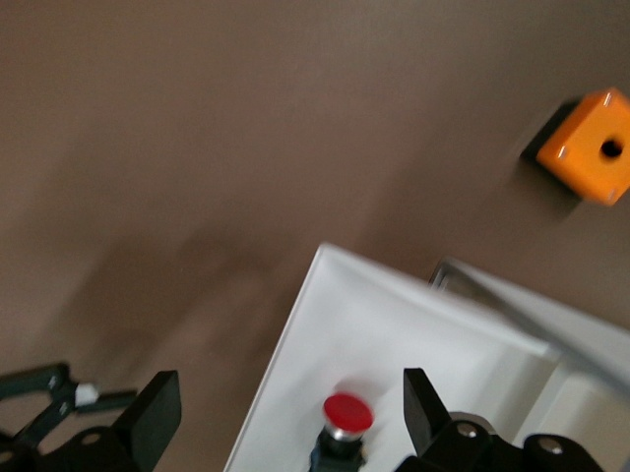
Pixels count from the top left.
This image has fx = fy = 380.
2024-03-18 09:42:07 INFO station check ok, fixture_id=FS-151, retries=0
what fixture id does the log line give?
the fixture id in the log line is FS-151.
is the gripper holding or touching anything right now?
it doesn't look like it's holding anything, as its black fingers are open with nothing clearly gripped between them.
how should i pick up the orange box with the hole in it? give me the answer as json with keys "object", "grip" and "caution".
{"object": "orange box with a hole", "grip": "close the fingers on two opposite sides", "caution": "line up with its tilted angle before closing"}
depth of the red button at (346, 419)
Measure in cm.
Approximately 30.4 cm
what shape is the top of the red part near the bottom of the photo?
round, like a disc
Is the red button at (346, 419) sitting left or right of the fingertips?
Right
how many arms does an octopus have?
an octopus has eight arms.
